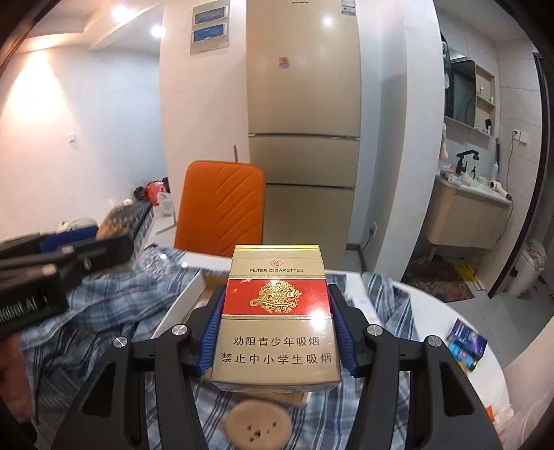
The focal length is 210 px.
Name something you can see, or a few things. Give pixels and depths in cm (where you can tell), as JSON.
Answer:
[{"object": "round tan disc", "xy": [258, 428]}, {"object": "red-and-gold cigarette pack", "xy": [277, 318], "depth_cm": 9.4}]

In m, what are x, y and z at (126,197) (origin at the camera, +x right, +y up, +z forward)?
(-2.141, 0.519, 2.447)

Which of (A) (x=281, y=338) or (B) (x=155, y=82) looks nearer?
(A) (x=281, y=338)

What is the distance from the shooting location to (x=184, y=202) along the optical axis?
0.72 metres

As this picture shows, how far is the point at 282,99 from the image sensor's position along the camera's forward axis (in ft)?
2.64

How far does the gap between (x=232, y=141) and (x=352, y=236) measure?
1.20m

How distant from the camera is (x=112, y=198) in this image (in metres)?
2.17

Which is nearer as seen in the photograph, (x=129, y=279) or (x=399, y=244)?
(x=129, y=279)

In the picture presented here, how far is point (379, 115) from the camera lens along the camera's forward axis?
1170mm

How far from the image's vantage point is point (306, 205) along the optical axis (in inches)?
41.44

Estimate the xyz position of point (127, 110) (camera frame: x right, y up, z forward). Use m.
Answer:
(-2.065, 1.706, 2.022)

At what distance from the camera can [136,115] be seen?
2.20 m

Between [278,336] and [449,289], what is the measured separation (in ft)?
6.07

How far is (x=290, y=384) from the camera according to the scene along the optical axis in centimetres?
6.9

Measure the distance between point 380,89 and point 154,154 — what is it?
313.9cm

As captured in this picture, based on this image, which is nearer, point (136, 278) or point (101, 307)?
point (101, 307)

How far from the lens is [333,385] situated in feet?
0.23

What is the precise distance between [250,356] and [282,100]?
971 mm
